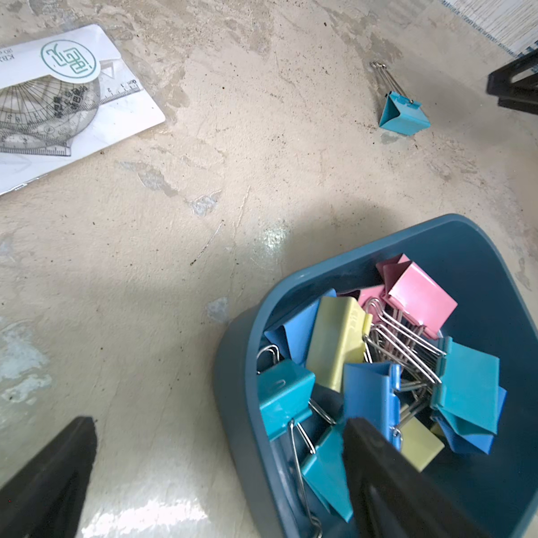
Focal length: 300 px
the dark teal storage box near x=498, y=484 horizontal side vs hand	right
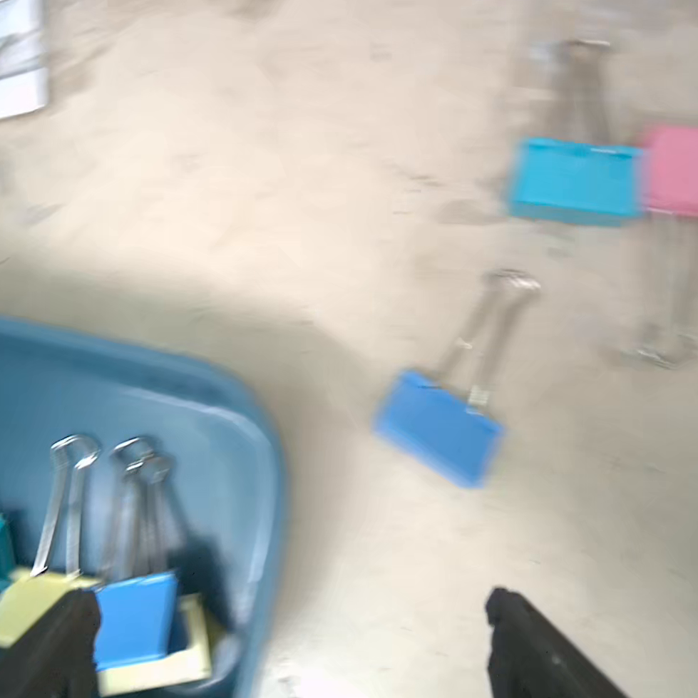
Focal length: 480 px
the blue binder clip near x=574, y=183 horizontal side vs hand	right
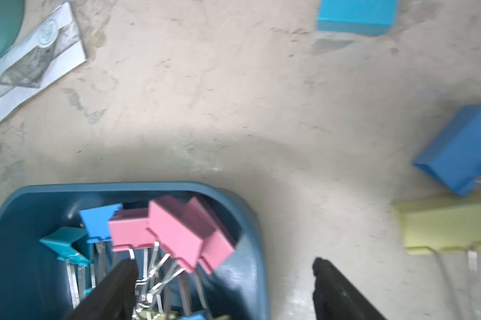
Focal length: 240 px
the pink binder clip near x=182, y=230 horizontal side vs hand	left
